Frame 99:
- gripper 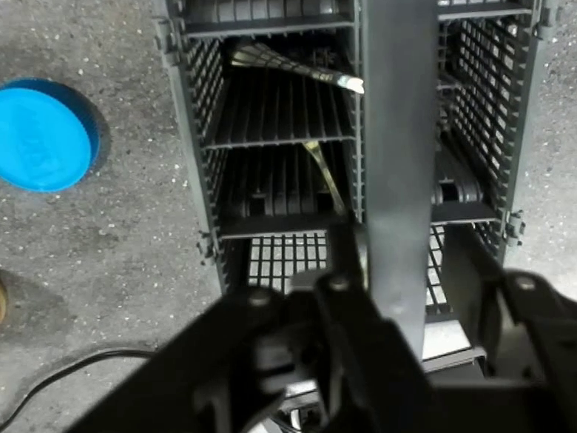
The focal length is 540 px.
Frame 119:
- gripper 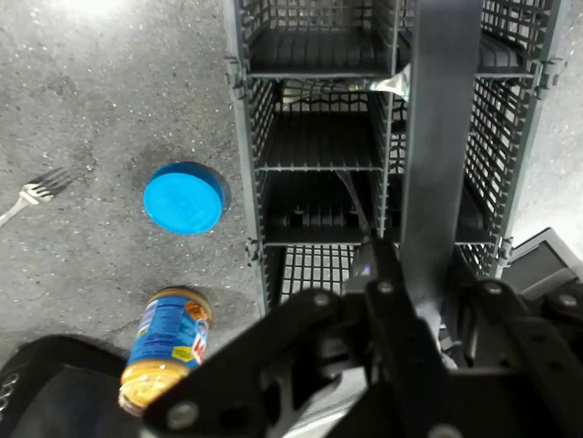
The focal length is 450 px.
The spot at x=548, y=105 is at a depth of 15.2 inches.
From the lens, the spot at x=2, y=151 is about 16.7 inches away.
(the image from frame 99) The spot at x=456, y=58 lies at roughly 11.7 inches from the camera.
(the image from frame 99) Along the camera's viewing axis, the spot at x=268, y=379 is 4.7 inches out.
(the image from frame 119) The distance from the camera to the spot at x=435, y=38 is 4.4 inches.
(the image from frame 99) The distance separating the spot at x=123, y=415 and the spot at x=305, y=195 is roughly 8.0 inches.
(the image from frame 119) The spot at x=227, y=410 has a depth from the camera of 3.4 inches.
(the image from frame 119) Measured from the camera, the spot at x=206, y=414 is 3.3 inches away.
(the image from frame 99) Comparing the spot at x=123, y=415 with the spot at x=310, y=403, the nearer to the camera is the spot at x=123, y=415.
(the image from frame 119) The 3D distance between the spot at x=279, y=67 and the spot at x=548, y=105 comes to 11.5 inches.
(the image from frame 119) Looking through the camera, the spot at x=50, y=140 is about 16.4 inches away.
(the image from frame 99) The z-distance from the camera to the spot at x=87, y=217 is 15.4 inches.
